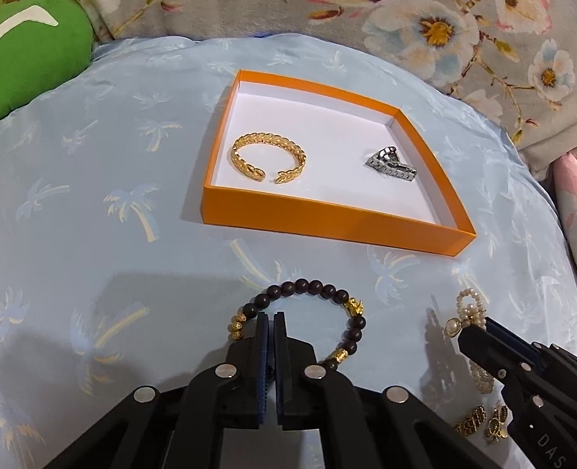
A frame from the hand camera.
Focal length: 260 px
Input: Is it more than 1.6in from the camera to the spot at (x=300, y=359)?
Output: yep
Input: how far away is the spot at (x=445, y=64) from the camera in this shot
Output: 14.5in
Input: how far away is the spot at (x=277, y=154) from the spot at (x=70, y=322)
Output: 7.7in
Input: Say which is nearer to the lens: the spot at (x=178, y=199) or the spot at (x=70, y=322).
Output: the spot at (x=70, y=322)
